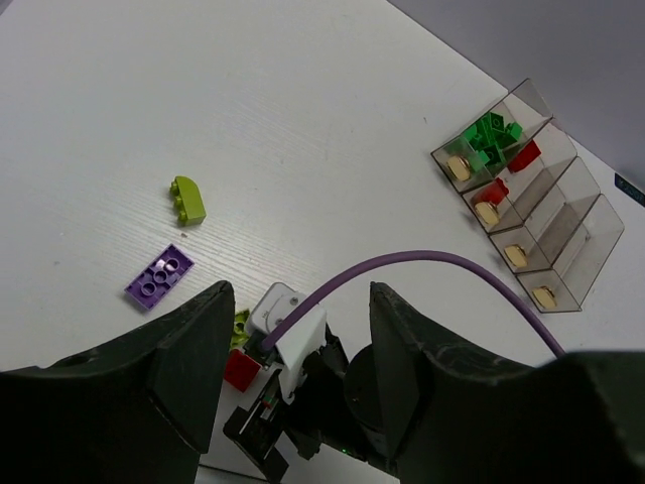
Input: Say which is more distant from the camera: the spot at 425,190 or the spot at 293,159. Reply in plain English.
Output: Looking at the spot at 425,190 and the spot at 293,159, the one further back is the spot at 425,190.
Input: Depth of the spot at 218,200 from the viewer (centimeters)? Reply in plain English.
Output: The image puts the spot at 218,200 at a depth of 45.1 cm.
Input: In this picture, how far from the camera is the spot at 60,68 (centimeters)? Reply in plain English.
Output: Measured from the camera, the spot at 60,68 is 41.0 cm away.
Input: Camera-to-spot at 19,80 range (centimeters)? Reply in plain English.
Output: The camera sees the spot at 19,80 at a depth of 39.2 cm.
Input: Quick one: depth of the spot at 354,215 (centimeters)? Reply in plain English.
Output: The camera is separated from the spot at 354,215 by 52.3 cm.
